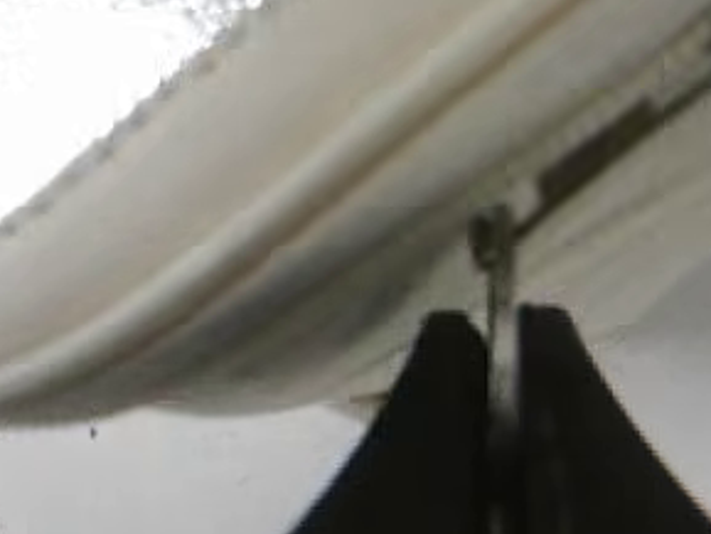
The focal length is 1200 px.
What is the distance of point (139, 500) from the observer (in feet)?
0.898

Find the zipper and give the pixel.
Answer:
[621, 148]

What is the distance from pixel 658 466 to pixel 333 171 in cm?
3.2

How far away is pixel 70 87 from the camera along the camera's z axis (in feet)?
0.321

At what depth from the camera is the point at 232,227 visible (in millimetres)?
89

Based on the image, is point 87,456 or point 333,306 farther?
point 87,456

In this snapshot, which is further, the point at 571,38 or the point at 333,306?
the point at 333,306

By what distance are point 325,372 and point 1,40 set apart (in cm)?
4.8

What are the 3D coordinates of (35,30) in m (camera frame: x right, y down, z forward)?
(-0.026, -0.019, 0.101)

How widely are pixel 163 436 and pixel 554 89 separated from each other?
0.196m

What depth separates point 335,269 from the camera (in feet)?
0.315

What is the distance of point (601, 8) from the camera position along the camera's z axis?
0.276ft

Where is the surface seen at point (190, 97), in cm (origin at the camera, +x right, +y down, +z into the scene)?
(-1.2, -1.3, 9.2)

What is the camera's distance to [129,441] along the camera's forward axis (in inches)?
10.86

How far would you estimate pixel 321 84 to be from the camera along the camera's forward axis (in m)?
0.087

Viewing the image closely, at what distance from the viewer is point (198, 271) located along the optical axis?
90 millimetres

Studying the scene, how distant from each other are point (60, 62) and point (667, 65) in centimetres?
5.0

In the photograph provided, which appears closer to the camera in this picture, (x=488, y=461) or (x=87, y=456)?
(x=488, y=461)
